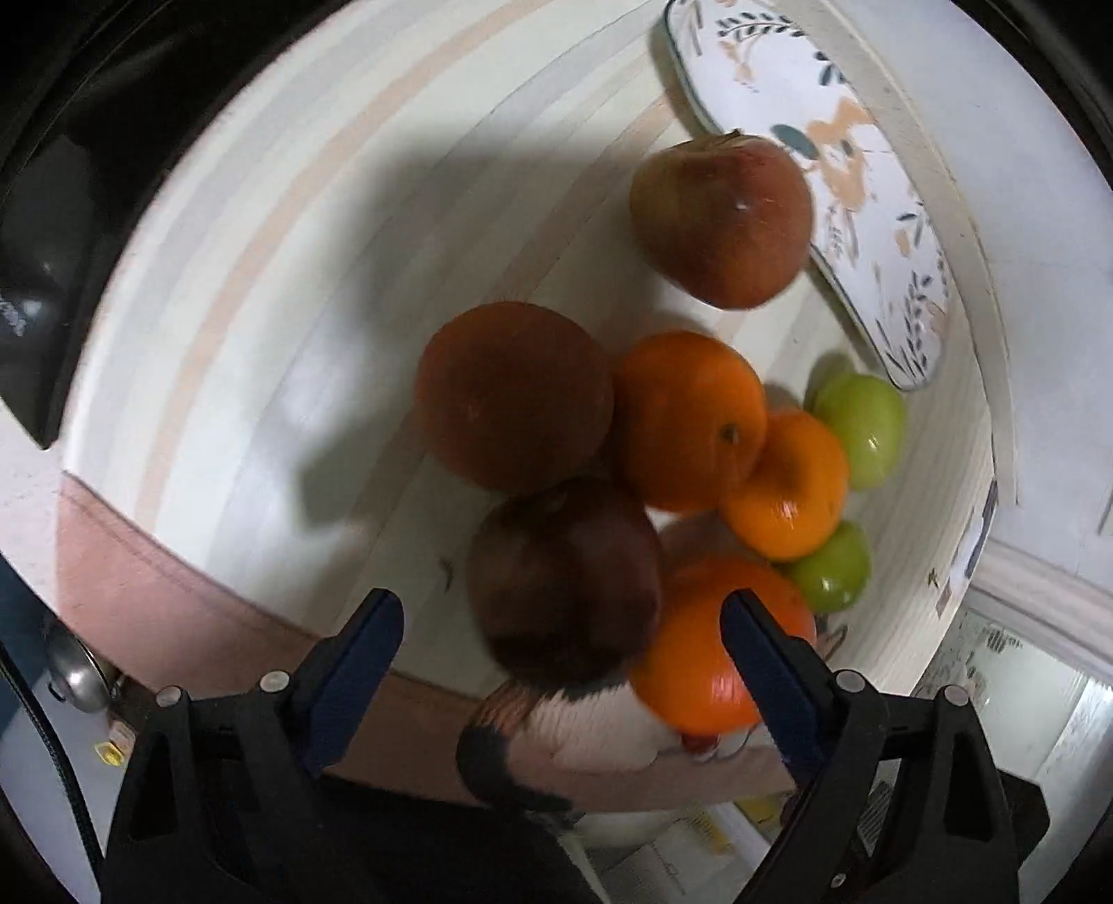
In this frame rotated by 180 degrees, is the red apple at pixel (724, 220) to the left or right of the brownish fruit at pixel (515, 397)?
left
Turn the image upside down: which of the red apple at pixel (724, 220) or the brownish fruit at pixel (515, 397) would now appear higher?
the brownish fruit
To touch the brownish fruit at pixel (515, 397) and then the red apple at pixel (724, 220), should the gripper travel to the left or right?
right
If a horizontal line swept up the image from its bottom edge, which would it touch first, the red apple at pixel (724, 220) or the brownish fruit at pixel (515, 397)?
the brownish fruit
